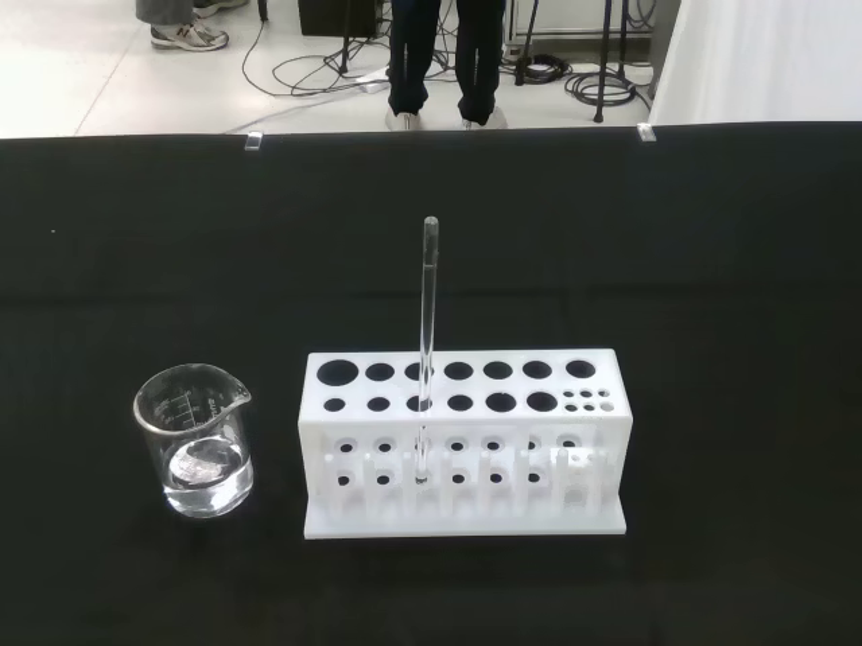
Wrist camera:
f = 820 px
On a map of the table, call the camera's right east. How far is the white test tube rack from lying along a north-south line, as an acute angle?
89 degrees
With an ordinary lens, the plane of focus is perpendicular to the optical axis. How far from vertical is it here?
40 degrees
